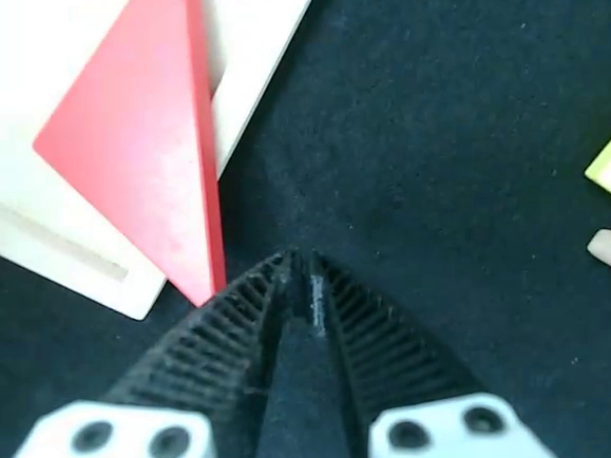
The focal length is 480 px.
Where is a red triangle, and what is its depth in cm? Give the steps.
Position in the image: (128, 136)
Edges: (33, 142), (212, 127)
Size in pixels = √((212 − 33)² + (142 − 127)²) = 180 px
Physical size ≈ 4.7 cm
Depth = focal length × physical size / size in pixels = 480 × 4.7 / 180 = 12.5 cm
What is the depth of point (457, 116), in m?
0.131
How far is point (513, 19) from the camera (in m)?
0.124
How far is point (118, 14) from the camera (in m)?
0.122
